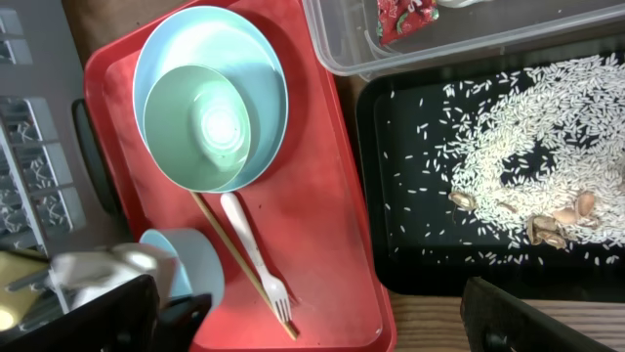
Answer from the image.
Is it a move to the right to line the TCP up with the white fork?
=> No.
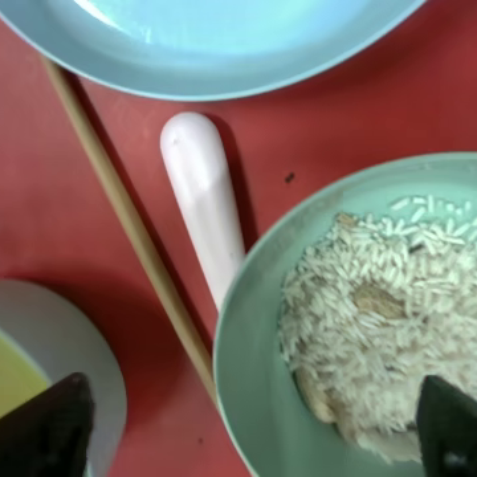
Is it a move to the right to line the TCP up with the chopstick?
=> No.
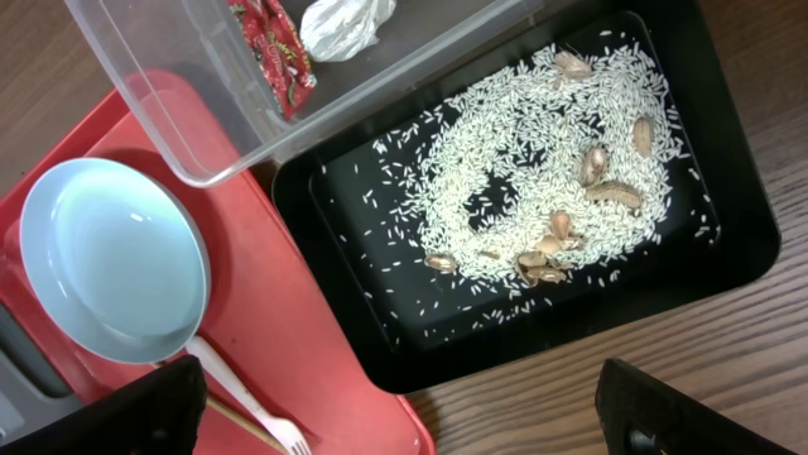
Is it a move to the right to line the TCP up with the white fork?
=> No.
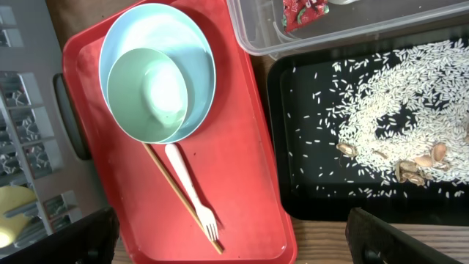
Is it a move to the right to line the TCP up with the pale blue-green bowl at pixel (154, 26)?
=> No.
